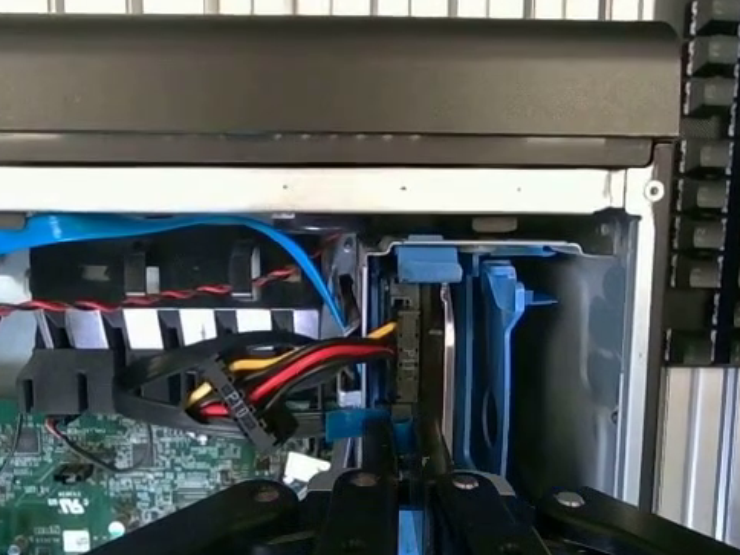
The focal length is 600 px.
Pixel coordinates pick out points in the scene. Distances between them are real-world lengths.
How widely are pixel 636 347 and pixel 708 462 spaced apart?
9.53 inches

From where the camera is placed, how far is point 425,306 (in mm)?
170

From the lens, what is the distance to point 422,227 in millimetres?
169

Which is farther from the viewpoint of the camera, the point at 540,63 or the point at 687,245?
the point at 687,245

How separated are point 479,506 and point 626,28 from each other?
12.1 centimetres

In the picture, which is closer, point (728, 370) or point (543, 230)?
point (543, 230)

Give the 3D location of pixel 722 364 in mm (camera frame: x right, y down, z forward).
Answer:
(179, 44, 308)

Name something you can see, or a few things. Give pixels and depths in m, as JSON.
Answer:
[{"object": "disk", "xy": [428, 268], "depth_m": 0.158}]

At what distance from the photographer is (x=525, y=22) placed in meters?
0.149

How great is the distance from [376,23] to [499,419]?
0.416 feet

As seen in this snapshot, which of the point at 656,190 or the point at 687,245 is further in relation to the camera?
the point at 687,245

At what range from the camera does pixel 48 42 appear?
14.0 cm

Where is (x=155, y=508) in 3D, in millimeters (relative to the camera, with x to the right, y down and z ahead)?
(-112, 121, 311)

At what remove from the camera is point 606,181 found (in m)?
0.149

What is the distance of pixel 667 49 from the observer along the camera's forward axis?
14.8 centimetres

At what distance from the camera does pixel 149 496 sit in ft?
1.019

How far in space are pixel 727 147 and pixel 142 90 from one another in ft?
0.894

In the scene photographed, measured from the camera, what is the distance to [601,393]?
18.3 centimetres
